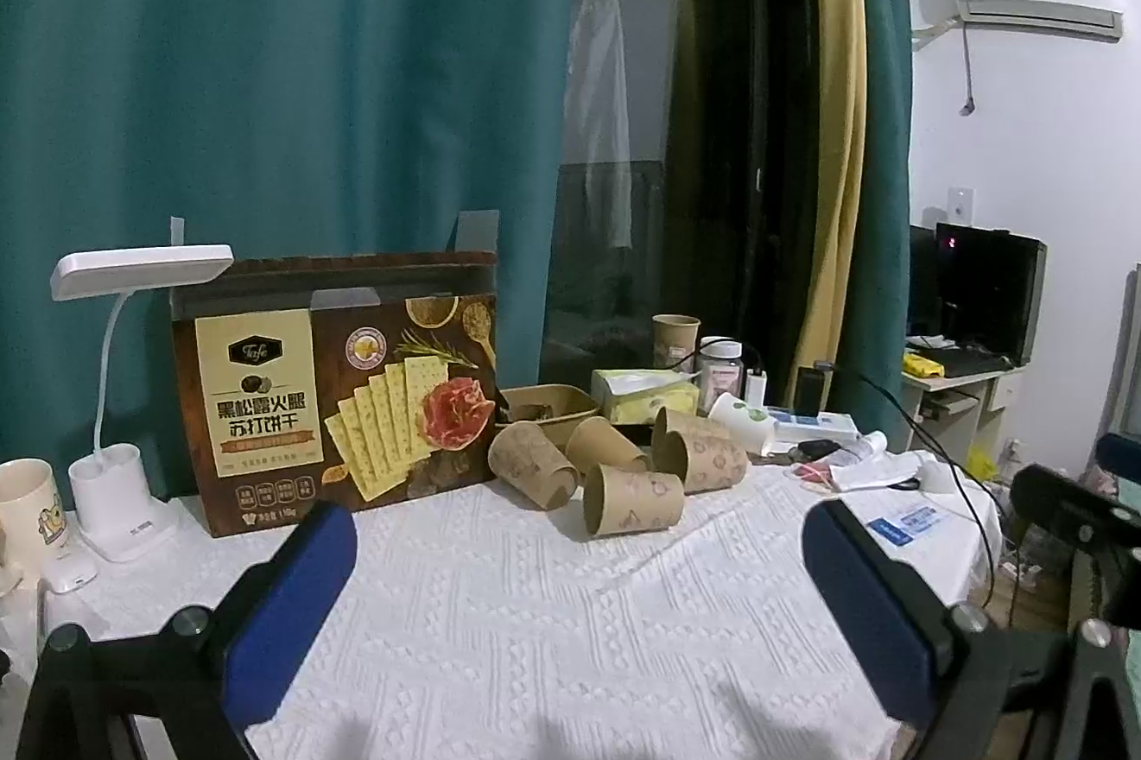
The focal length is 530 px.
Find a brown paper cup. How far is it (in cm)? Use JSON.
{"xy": [618, 500], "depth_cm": 46.8}
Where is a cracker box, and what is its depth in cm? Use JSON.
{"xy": [340, 379], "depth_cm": 46.2}
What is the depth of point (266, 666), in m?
0.07
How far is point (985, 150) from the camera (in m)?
1.56
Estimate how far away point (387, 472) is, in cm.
51.2
